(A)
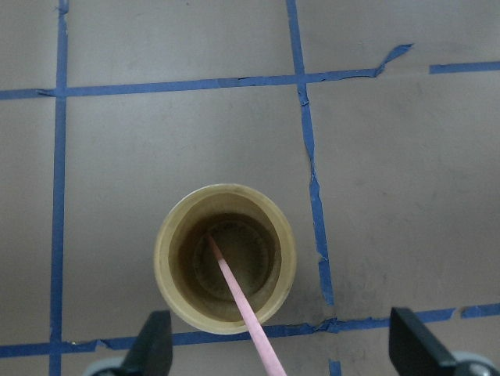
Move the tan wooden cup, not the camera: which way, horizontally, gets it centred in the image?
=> right
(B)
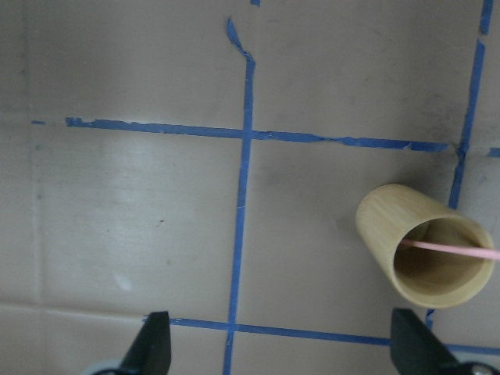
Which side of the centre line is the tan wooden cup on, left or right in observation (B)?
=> right
